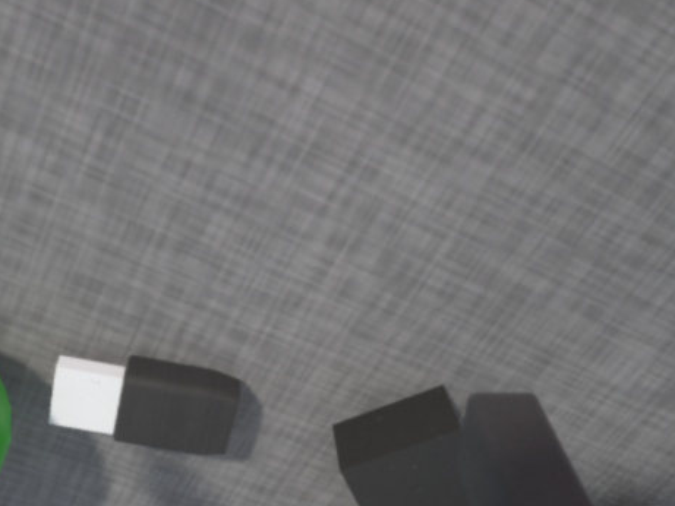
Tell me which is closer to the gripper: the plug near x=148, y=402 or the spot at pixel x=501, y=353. The plug near x=148, y=402
